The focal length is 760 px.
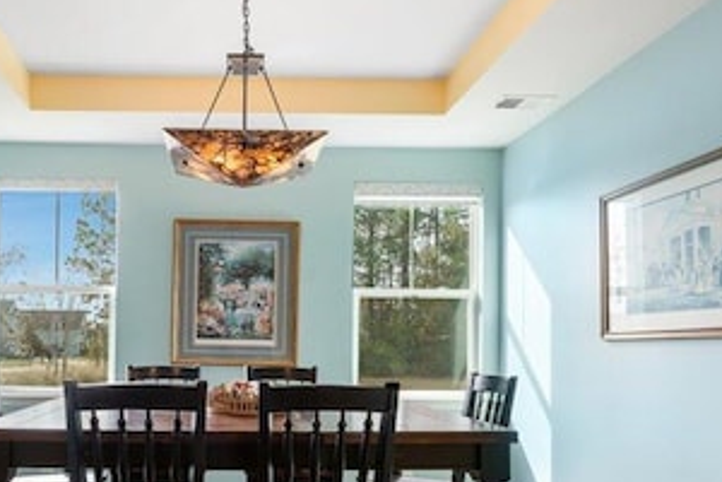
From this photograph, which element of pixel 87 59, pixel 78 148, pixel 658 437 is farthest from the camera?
pixel 78 148

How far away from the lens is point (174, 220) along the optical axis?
4.79 metres

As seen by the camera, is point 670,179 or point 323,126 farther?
point 323,126

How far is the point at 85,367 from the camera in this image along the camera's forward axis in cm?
465

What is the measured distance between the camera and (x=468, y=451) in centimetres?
227

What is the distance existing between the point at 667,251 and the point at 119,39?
2.61 metres

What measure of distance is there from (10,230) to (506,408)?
336cm

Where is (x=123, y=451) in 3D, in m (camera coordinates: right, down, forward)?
(-0.62, 0.55, 1.87)

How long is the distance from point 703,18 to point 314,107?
190 cm

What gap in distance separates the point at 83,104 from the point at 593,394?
9.98 ft

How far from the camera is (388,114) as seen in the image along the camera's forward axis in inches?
174

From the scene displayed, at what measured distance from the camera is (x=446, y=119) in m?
4.50

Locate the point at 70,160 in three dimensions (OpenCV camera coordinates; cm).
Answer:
(-186, -52, 474)

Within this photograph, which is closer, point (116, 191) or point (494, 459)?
point (494, 459)

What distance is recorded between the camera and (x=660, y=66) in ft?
11.4

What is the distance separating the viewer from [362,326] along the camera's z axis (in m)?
5.00

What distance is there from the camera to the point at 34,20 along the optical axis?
345 centimetres

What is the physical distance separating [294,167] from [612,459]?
1991 millimetres

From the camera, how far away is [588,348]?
154 inches

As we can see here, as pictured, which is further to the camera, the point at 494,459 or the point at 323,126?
the point at 323,126

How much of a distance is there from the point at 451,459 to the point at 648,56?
212 cm

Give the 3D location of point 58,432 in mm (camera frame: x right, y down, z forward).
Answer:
(-843, 532, 1983)

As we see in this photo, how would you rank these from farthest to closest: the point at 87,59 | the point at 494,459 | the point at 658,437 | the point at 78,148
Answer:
the point at 78,148 → the point at 87,59 → the point at 658,437 → the point at 494,459
